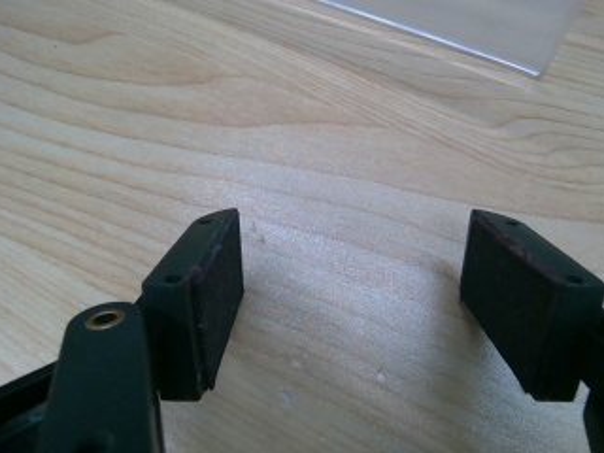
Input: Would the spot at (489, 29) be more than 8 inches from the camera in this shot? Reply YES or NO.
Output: NO
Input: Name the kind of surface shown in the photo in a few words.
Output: light wood-grain surface
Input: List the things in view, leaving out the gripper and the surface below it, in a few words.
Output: a clear plastic panel
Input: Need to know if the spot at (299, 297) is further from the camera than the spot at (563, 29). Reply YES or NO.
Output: NO
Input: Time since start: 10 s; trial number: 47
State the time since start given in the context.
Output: 10 s
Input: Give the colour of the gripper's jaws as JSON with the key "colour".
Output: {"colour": "black"}
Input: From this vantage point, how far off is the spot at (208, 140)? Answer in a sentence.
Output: In this image, the depth of the spot at (208, 140) is roughly 5.5 inches.
